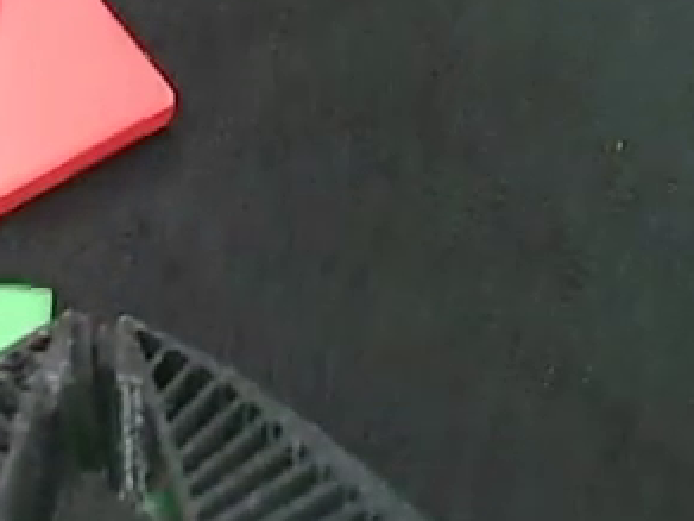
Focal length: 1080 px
the point at column 303, row 184 depth estimate: 20.9 centimeters.
line length the point at column 226, row 324 to the red triangle at column 22, row 84: 5.8 centimeters.
the point at column 136, row 222 distance from the point at column 314, row 277: 3.5 centimeters.
